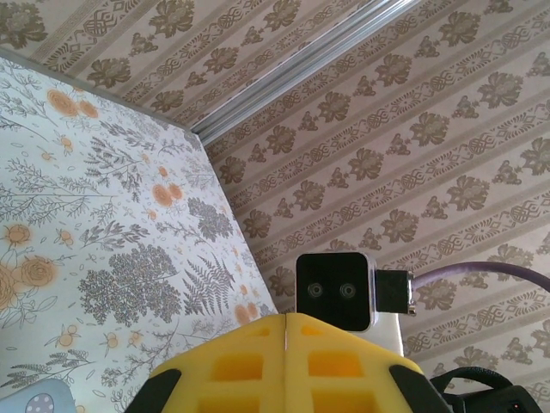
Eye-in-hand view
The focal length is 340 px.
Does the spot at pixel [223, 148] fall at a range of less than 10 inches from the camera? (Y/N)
N
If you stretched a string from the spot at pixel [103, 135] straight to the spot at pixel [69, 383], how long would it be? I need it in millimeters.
325 millimeters
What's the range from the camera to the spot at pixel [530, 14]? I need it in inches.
About 23.2 inches from the camera.
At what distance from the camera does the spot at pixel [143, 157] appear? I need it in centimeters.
53.5 centimeters, roughly.
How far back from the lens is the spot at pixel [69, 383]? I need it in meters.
I'd say 0.282 meters.
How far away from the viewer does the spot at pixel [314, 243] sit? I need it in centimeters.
70.9 centimeters or so.
